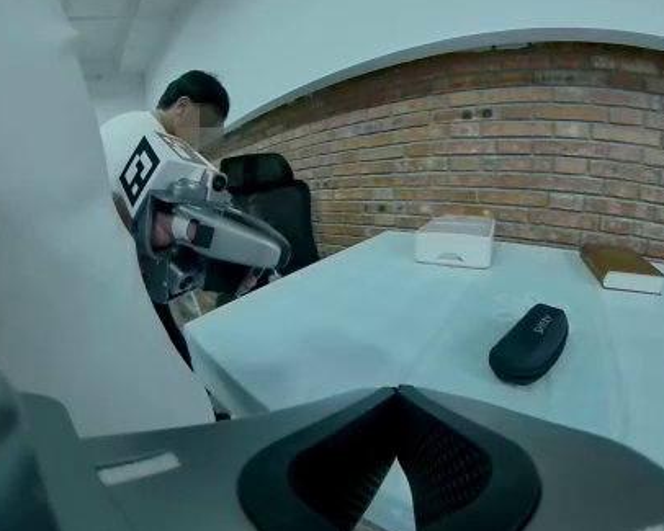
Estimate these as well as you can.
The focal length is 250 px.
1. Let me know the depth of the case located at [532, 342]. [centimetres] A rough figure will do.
21cm, roughly.
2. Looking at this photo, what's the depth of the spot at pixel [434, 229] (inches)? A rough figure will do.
I'd estimate 26in.
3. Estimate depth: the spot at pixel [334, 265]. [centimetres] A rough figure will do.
Close to 72cm.
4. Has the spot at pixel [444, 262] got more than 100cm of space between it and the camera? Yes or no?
no
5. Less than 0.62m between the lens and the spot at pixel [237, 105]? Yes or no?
no
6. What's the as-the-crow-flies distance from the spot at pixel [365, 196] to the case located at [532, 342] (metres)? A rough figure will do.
It's about 1.00m.
